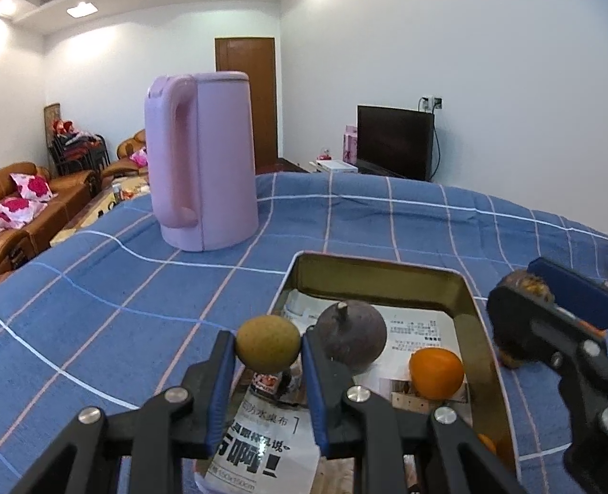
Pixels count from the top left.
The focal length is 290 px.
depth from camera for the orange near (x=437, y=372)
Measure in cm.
15.4 cm
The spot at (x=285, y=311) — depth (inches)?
9.2 in
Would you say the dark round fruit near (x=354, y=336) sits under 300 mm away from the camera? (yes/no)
Yes
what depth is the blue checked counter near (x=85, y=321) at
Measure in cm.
19.9 cm
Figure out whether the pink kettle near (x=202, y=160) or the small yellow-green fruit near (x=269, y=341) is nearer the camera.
The small yellow-green fruit
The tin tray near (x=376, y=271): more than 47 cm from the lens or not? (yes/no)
No
